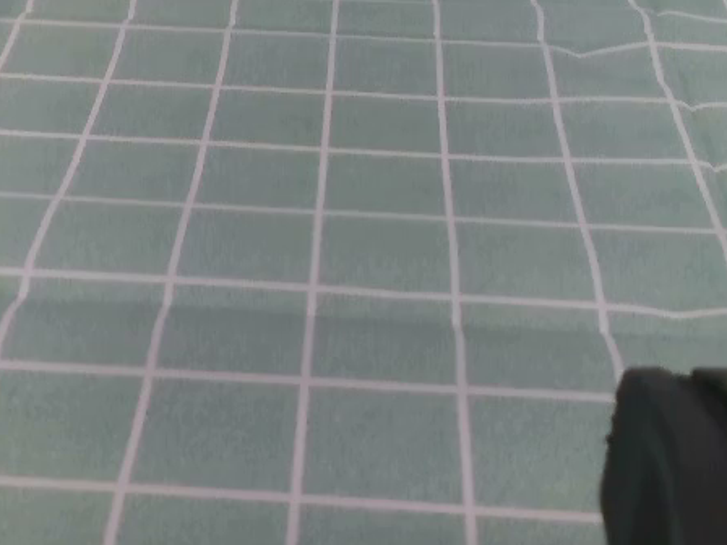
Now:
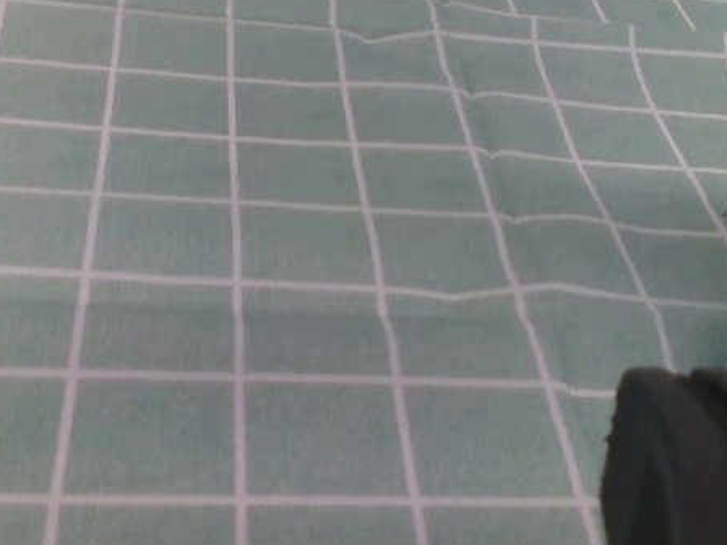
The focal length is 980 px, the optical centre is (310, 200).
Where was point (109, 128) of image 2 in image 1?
[327, 149]
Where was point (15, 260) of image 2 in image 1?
[248, 274]
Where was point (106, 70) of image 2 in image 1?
[322, 94]
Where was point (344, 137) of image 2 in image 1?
[557, 152]
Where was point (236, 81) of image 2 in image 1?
[446, 100]
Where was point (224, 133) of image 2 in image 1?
[437, 152]
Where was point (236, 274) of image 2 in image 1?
[454, 289]
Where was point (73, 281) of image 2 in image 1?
[301, 294]
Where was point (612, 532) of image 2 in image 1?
on the gripper
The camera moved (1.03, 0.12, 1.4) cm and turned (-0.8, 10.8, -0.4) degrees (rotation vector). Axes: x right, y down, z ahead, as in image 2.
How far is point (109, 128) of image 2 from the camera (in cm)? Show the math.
Same point in image 1: (327, 149)
Lens distortion: small
Without the rotation = (327, 149) rotated by (0.8, -10.8, 0.4) degrees = (141, 134)
Shift in x = 141 - 109 = 32 px
Pixels from centre = 141 - 310 = -169 px
Depth = (focal length * move right - pixels from centre * move ahead) / shift = (980 * 1.03 - (-169) * 1.4) / 32 = (1009.4 - (-236.6)) / 32 = 1246 / 32 = 38.9 cm
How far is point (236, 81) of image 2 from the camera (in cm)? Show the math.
Same point in image 1: (446, 100)
Lens distortion: small
Without the rotation = (446, 100) rotated by (0.8, -10.8, 0.4) degrees = (261, 87)
Shift in x = 261 - 236 = 25 px
Pixels from centre = 261 - 310 = -49 px
Depth = (focal length * move right - pixels from centre * move ahead) / shift = (980 * 1.03 - (-49) * 1.4) / 25 = (1009.4 - (-68.6)) / 25 = 1078 / 25 = 43.1 cm
